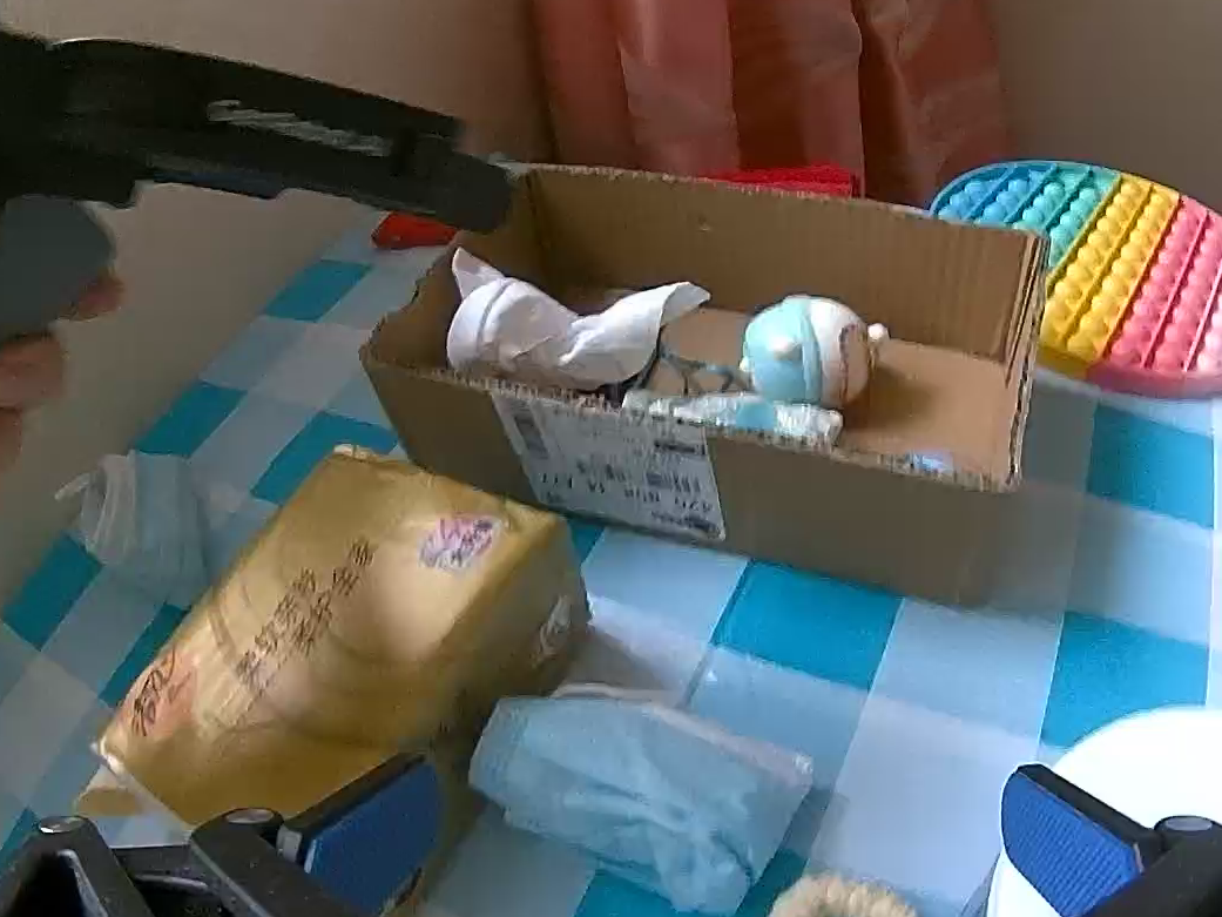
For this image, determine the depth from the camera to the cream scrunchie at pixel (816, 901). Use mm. Maybe 215 millimetres.
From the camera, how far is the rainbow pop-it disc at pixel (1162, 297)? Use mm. Its depth is about 370 millimetres.
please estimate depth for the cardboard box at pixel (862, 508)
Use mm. 258 millimetres or so.
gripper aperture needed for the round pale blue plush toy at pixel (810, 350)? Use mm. Something like 47 millimetres.
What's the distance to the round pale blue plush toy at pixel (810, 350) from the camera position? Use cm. It's roughly 30.1 centimetres from the lens.
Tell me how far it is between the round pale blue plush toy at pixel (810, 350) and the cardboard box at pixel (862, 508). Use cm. approx 7.4 centimetres
